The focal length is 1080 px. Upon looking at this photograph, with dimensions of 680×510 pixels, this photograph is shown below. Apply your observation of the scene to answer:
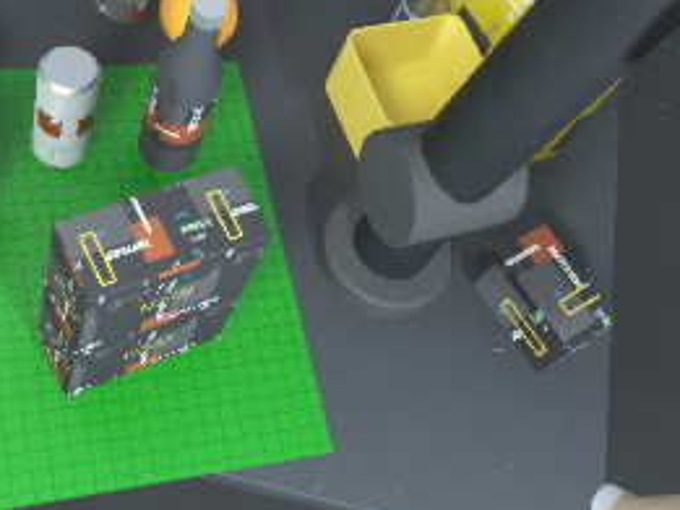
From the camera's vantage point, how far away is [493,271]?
109.2 centimetres

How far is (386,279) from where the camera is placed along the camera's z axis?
3.485 feet

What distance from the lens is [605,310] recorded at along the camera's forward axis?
107.9cm

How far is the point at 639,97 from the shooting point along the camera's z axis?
2494 mm

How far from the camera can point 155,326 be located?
893 mm
